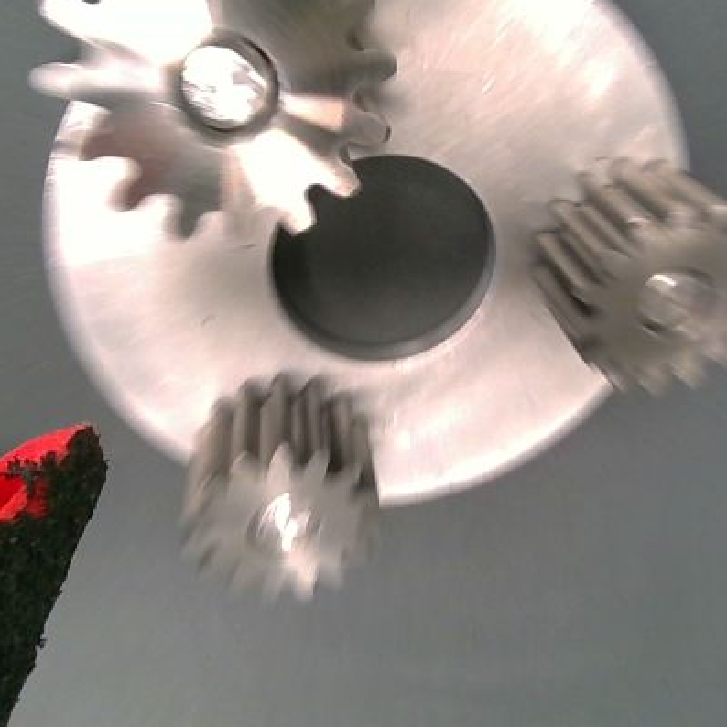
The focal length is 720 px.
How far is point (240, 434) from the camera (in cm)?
15.1
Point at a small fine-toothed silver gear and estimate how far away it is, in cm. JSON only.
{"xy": [658, 270], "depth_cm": 13.2}
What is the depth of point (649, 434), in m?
0.20
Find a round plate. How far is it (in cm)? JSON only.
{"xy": [528, 81], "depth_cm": 14.5}
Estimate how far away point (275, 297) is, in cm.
16.3
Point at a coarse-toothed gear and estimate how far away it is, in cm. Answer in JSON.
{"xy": [226, 66], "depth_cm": 11.9}
